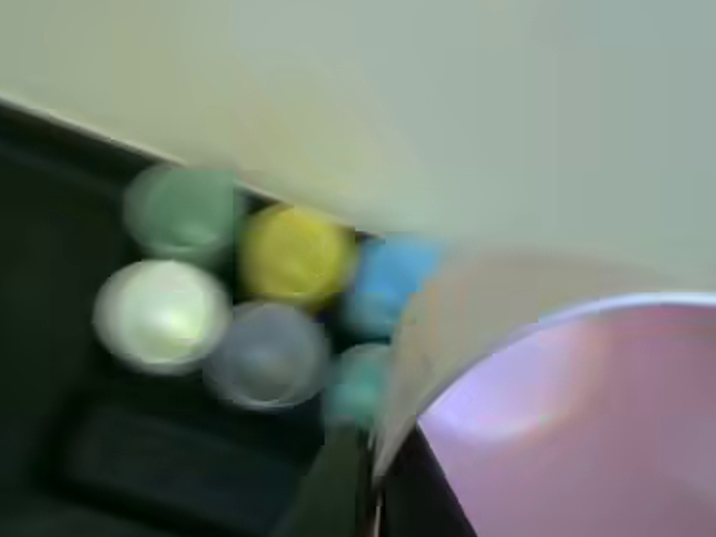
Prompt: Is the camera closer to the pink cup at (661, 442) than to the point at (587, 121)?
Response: Yes.

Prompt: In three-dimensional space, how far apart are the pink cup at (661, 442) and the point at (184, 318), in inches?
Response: 14.1 in.

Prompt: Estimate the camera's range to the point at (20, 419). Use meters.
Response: 0.449 m.

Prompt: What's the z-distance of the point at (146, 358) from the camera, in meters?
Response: 0.417 m.

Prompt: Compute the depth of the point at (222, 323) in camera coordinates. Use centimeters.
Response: 44.1 cm.

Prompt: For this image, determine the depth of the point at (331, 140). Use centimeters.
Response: 44.5 cm.

